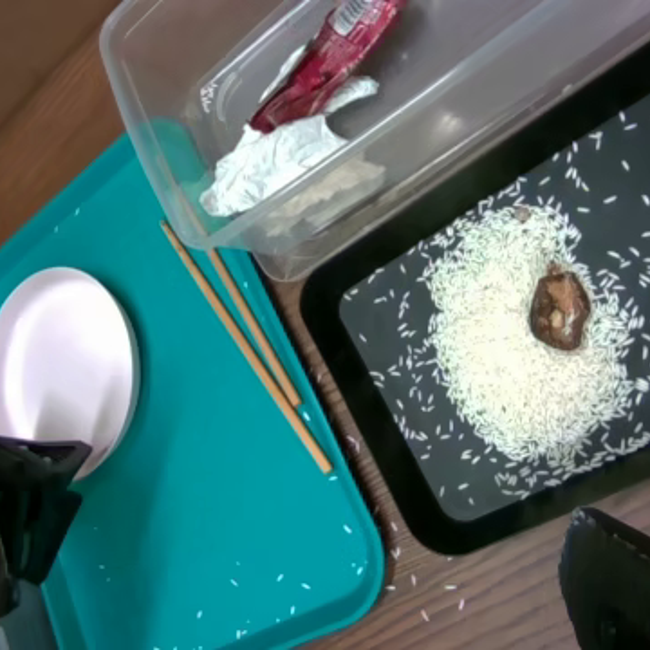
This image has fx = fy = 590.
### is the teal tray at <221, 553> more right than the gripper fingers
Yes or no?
no

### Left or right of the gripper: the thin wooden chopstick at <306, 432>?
right

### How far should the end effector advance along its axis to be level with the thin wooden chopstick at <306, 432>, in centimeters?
about 26.1 centimeters

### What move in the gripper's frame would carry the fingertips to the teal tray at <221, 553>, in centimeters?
left by 4.3 centimeters / down by 26.0 centimeters / forward by 24.7 centimeters

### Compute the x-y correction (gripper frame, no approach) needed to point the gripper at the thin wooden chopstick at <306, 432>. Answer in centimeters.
right by 1.7 centimeters / down by 16.3 centimeters

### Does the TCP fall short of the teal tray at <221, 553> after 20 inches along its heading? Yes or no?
no

